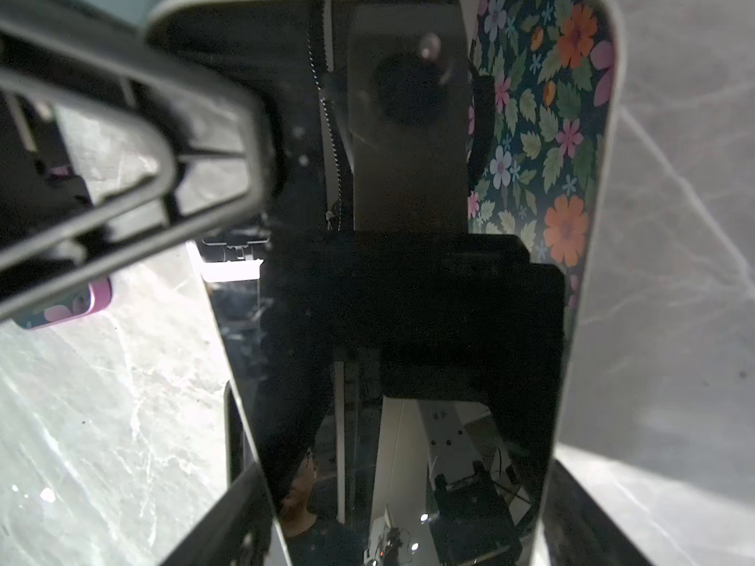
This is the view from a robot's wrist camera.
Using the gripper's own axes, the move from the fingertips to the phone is 13.9 cm left, 0.8 cm up and 7.7 cm forward.
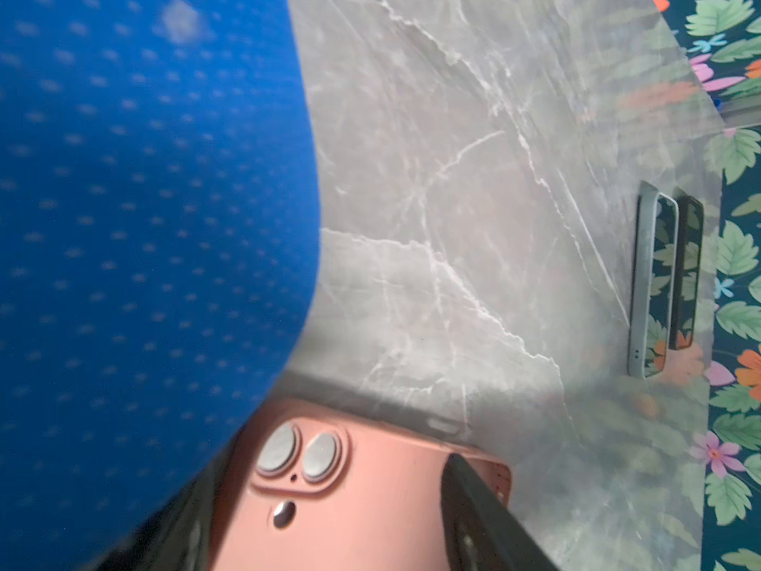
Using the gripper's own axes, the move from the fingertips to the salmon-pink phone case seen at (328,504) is 0.0 cm left, 2.8 cm down and 1.1 cm forward.
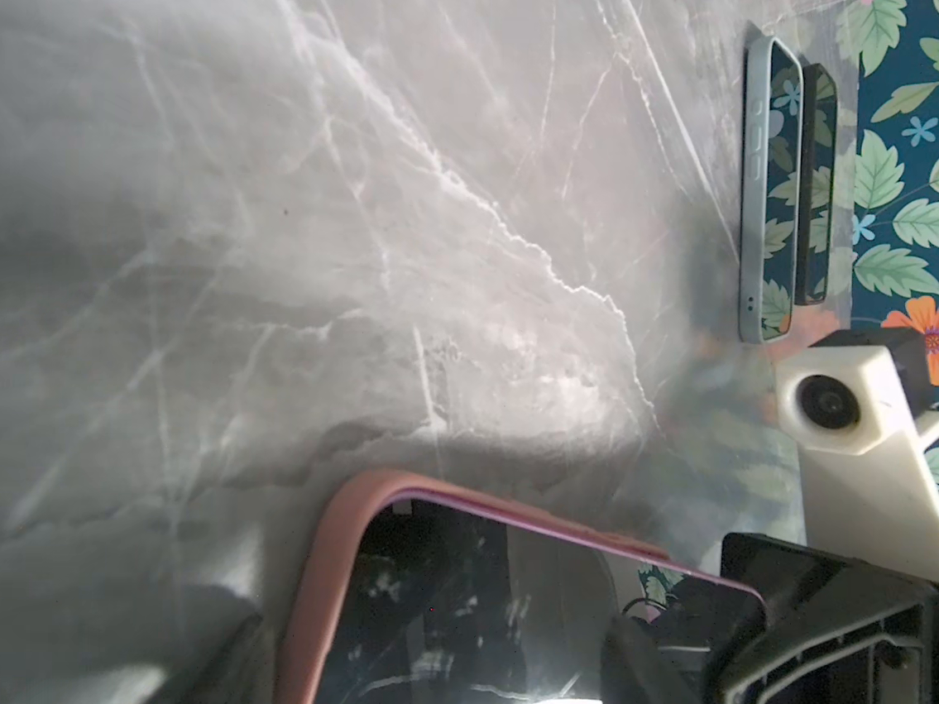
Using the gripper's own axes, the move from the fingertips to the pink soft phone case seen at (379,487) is 1.2 cm left, 1.2 cm up and 2.5 cm forward.
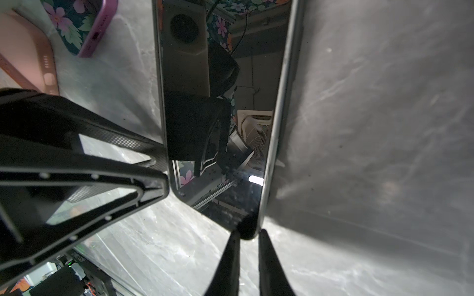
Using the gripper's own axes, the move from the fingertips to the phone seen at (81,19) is 11.0 cm left, 10.7 cm up and 7.4 cm forward.
